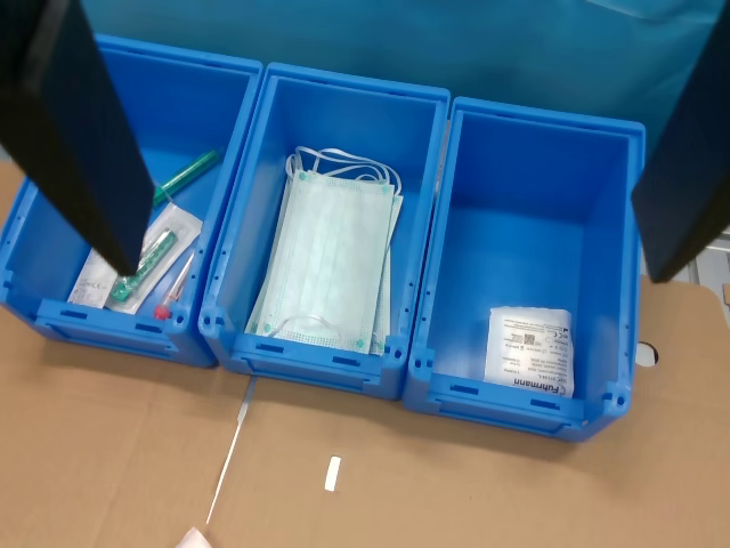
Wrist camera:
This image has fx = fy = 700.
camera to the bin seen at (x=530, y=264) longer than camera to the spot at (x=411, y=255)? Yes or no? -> Yes.
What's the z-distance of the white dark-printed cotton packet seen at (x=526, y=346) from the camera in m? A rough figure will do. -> Approx. 0.57 m.
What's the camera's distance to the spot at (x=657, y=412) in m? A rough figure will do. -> Approx. 0.58 m.
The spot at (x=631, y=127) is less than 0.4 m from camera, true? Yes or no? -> No.
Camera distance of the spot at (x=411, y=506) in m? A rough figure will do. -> Approx. 0.53 m.
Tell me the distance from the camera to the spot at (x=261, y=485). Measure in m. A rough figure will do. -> Approx. 0.54 m.
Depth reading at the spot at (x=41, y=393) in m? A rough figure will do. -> Approx. 0.58 m.
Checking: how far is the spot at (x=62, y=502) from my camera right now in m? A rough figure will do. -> Approx. 0.53 m.
